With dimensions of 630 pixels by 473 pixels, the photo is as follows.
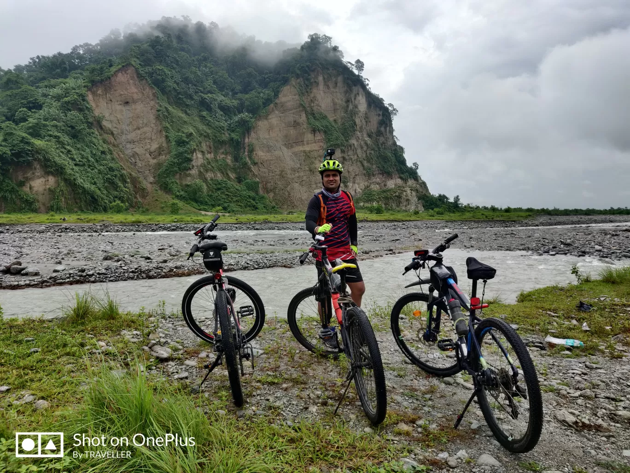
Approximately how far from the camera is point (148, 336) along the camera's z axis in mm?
5305

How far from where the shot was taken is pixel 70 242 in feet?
64.8

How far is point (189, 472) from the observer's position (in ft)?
7.17

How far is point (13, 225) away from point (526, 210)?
75.6 metres

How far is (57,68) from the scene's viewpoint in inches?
2849

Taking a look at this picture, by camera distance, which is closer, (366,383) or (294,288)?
(366,383)

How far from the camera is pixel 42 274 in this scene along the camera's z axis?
10266mm

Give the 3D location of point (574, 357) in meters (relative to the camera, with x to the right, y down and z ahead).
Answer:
(3.65, 1.70, 4.64)

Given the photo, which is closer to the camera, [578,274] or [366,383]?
[366,383]

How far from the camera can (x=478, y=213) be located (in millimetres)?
57688

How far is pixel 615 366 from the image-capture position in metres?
4.32

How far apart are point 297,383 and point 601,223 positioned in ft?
164

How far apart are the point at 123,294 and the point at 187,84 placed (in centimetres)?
8275

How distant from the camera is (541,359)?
4.64 meters

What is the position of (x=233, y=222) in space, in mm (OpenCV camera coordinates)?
(-10039, -1725, 40562)

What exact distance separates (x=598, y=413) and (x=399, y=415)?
2042 mm

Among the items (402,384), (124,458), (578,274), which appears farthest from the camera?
(578,274)

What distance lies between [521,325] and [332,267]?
3.95 meters

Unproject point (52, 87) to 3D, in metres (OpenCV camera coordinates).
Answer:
(-50.77, -28.75, 63.94)

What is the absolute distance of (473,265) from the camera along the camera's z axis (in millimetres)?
3279

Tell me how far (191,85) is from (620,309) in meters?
88.6

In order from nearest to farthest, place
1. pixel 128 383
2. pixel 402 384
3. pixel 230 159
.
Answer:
pixel 128 383 → pixel 402 384 → pixel 230 159

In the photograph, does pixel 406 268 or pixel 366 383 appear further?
pixel 406 268
